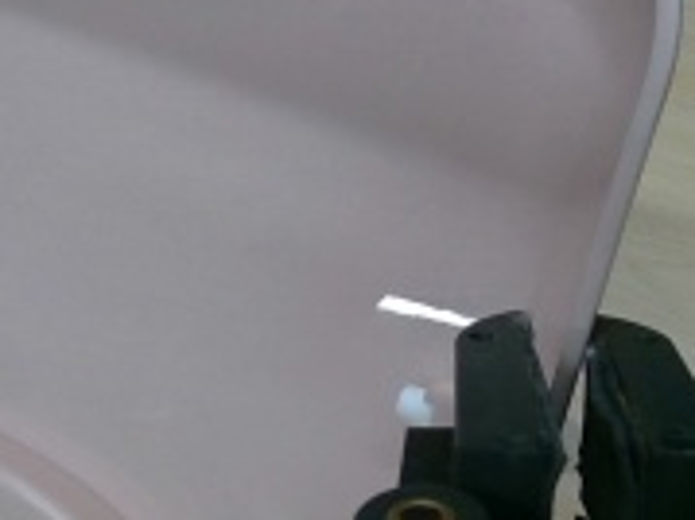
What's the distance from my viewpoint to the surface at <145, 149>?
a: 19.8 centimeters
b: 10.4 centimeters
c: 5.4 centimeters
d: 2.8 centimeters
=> a
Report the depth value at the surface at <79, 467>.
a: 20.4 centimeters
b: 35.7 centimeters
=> a
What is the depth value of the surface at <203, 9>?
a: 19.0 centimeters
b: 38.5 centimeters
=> a
